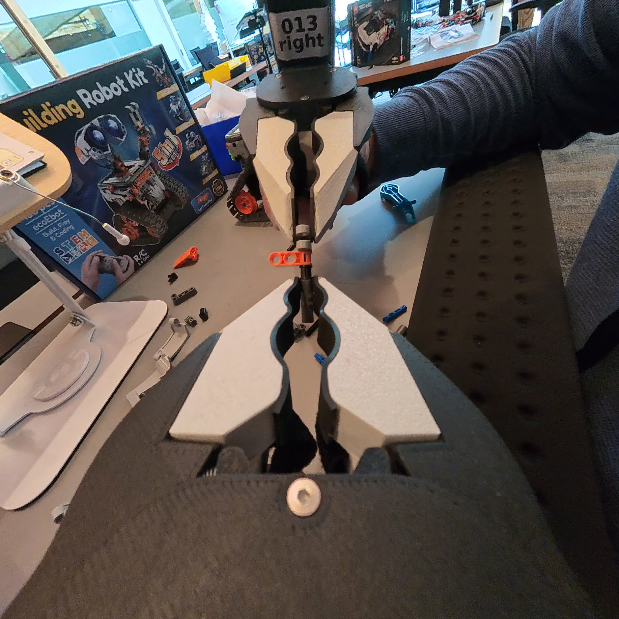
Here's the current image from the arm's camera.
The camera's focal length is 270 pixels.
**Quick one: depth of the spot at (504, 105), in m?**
0.281 metres

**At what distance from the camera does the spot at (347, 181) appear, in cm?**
16.1 centimetres

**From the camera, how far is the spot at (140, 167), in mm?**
406 millimetres

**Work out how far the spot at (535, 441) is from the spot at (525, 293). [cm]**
10.6 centimetres

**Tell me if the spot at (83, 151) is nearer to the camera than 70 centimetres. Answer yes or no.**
yes

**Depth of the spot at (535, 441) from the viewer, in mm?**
143 millimetres

